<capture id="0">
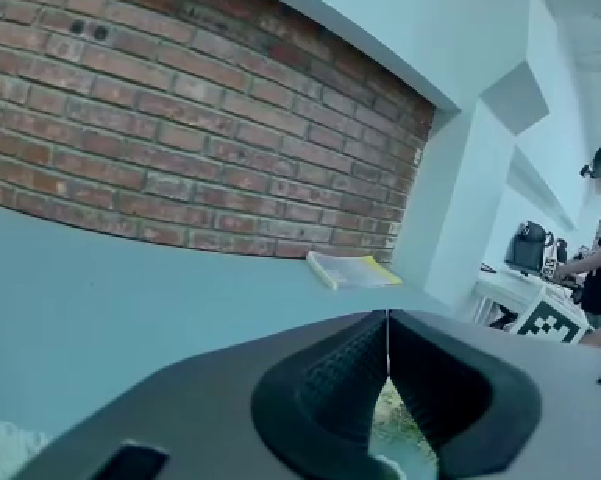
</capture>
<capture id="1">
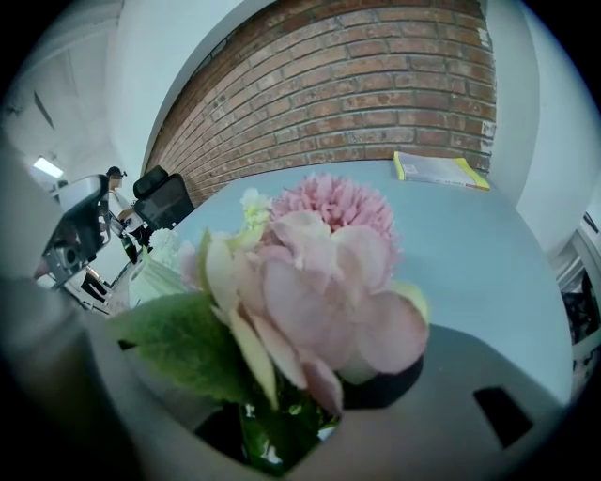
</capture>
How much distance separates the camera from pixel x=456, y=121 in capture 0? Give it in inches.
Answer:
25.5 inches.
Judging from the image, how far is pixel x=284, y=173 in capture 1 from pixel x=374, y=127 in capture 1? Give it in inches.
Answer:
15.5 inches.
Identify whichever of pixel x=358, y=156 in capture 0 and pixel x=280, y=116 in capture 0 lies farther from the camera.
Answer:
Pixel x=358, y=156 in capture 0.
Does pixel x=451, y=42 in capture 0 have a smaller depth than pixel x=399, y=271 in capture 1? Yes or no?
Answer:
No.
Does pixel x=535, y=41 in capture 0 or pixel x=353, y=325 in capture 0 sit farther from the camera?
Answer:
Pixel x=535, y=41 in capture 0.
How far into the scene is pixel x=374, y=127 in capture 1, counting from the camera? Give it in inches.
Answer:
14.7 inches.
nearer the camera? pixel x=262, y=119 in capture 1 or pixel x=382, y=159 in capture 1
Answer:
Pixel x=382, y=159 in capture 1.
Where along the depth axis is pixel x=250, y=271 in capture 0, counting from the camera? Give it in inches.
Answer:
24.6 inches.
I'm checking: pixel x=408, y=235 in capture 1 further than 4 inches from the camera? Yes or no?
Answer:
Yes.
